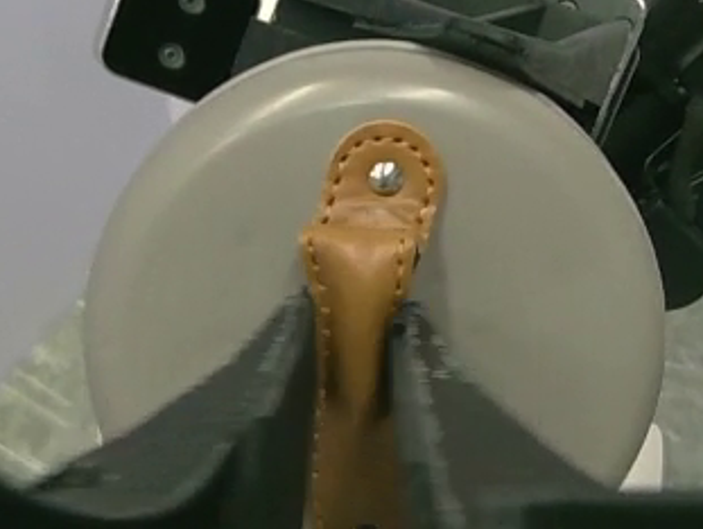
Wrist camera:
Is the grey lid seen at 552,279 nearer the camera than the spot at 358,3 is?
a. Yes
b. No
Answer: a.
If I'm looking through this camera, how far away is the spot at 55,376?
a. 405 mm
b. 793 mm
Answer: b.
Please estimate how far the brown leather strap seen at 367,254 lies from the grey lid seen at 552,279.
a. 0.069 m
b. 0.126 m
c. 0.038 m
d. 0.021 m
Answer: c.
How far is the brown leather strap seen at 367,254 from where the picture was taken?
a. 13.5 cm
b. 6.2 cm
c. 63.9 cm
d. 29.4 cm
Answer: a.
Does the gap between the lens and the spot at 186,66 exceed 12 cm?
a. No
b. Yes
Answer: b.
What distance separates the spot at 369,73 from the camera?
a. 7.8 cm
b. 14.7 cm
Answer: b.
